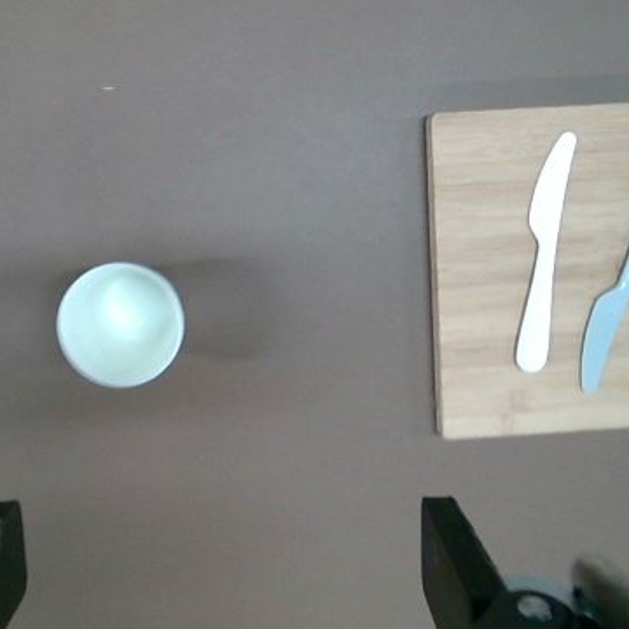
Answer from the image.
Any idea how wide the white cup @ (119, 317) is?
7.8 centimetres

